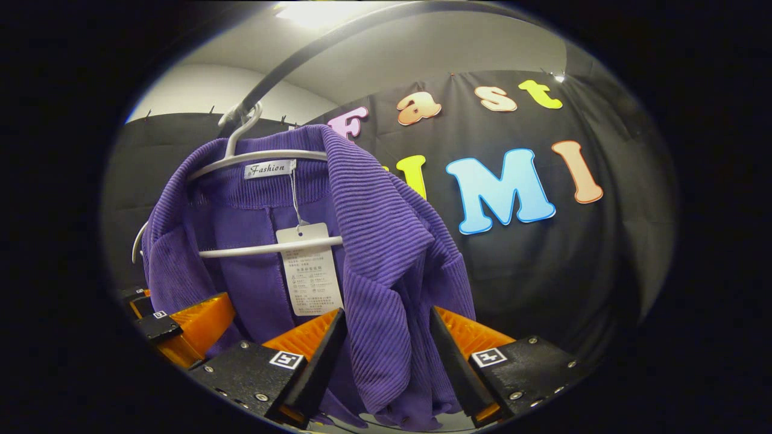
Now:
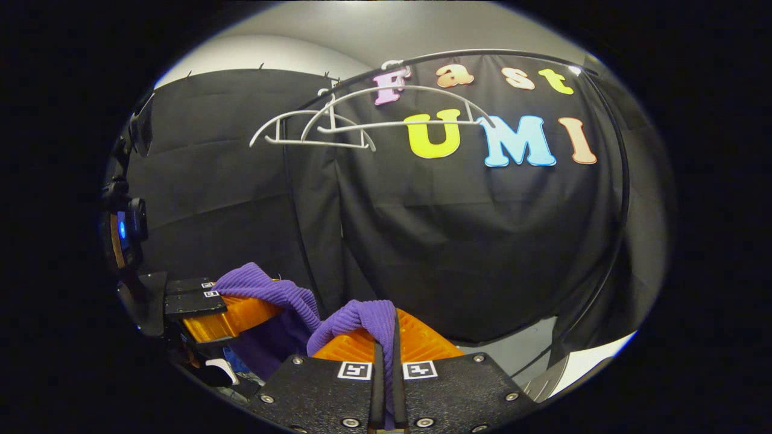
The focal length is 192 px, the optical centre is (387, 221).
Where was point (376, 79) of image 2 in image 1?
[331, 123]
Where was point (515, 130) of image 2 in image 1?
[498, 175]
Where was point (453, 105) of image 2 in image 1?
[417, 150]
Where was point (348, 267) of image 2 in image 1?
hidden
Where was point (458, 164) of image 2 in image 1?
hidden
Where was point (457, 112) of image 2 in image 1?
[422, 159]
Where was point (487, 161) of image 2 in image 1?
[463, 228]
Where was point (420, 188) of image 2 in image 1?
hidden
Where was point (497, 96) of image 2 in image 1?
[472, 128]
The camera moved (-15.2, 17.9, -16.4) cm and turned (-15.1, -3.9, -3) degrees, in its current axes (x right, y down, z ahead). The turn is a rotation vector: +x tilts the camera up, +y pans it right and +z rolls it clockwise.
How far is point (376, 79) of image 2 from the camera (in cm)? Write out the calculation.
In image 1: (331, 123)
Lens distortion: too large to triangulate
Depth: about 94.9 cm
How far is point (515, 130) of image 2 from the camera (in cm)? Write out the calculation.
In image 1: (498, 175)
Lens distortion: too large to triangulate
Depth: about 65.7 cm
